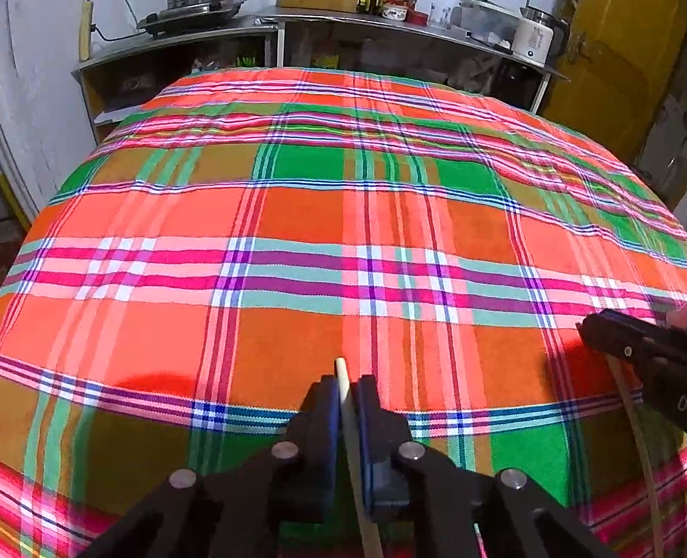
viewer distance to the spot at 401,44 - 1141 mm
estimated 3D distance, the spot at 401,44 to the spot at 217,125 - 1301 mm
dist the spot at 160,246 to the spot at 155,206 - 36 mm
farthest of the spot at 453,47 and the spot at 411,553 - the spot at 453,47
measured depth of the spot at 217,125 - 242 mm
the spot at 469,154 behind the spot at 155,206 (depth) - 68 mm
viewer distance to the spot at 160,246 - 155 mm
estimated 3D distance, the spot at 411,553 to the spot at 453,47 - 1599 mm
